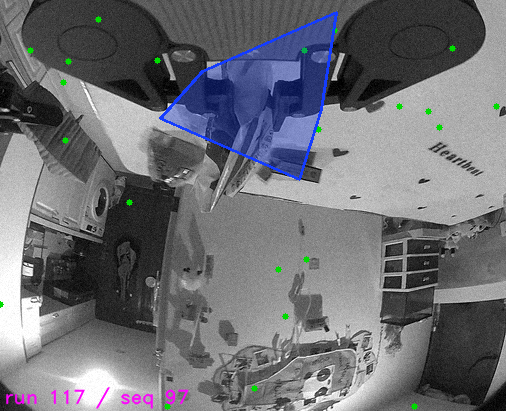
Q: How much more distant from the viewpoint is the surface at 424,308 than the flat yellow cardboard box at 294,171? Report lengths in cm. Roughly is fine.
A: Roughly 59 cm
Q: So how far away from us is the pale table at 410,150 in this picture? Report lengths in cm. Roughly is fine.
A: Roughly 31 cm
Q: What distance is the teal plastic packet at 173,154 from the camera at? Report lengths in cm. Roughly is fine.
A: Roughly 35 cm
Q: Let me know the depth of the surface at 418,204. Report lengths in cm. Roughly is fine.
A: Roughly 54 cm
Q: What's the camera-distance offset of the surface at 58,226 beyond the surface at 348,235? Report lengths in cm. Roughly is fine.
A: Roughly 23 cm
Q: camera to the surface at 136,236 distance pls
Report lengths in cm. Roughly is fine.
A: Roughly 276 cm
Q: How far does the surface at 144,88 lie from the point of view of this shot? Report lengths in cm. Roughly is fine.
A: Roughly 8 cm
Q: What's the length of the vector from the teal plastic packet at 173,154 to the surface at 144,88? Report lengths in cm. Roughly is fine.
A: Roughly 29 cm
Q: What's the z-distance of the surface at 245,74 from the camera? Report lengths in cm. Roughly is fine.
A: Roughly 11 cm
